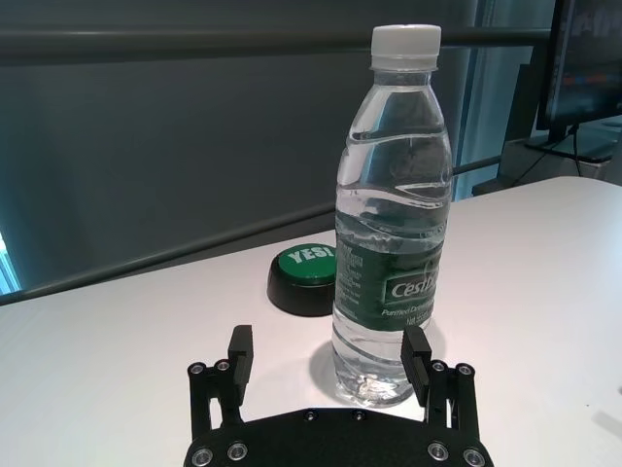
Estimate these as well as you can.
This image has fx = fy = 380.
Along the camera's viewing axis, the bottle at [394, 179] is 19cm out.
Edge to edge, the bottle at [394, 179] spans 6cm.
